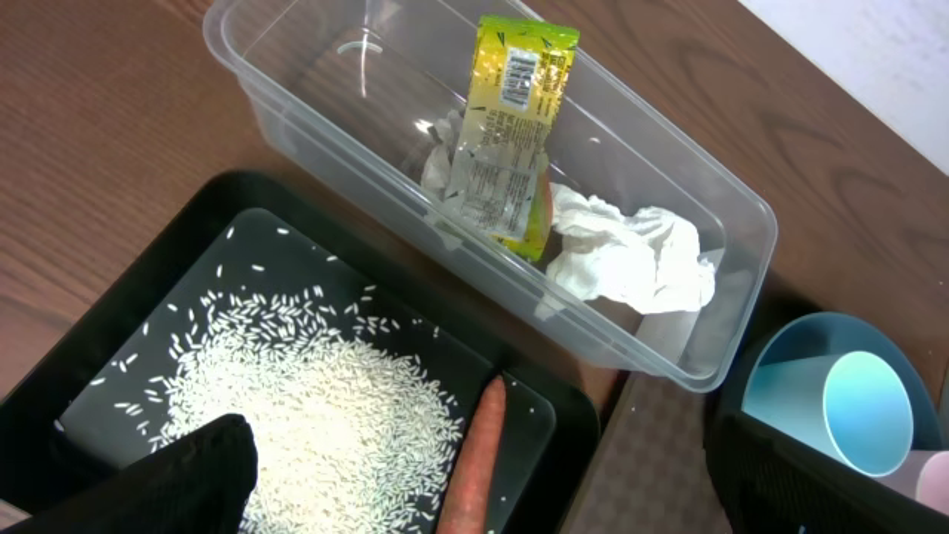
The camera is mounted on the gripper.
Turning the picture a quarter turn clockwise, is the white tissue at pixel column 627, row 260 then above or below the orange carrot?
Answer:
below
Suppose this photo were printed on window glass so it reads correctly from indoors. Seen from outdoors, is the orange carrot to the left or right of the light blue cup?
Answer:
right
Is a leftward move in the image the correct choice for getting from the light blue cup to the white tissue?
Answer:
yes
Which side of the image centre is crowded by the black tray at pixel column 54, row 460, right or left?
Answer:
left
